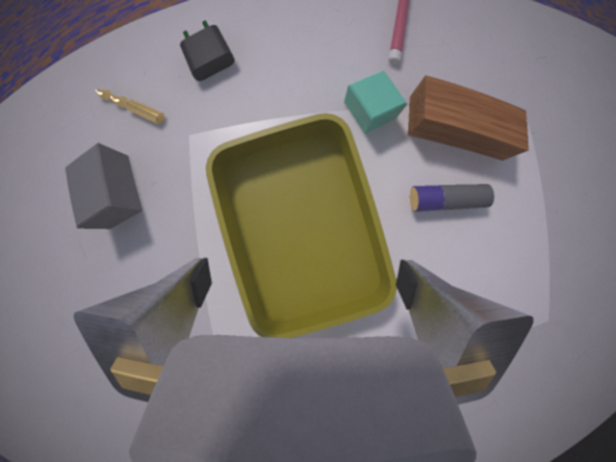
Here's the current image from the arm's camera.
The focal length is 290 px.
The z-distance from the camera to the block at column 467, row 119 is 16.5 cm.
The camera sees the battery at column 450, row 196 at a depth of 18.3 cm.
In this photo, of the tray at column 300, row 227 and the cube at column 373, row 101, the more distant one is the tray.
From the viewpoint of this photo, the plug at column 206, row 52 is 18.6 cm away.
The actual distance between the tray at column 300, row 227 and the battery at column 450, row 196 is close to 10.8 cm.
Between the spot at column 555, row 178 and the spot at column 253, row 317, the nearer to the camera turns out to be the spot at column 253, row 317.
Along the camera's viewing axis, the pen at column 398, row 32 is 19.3 cm out.
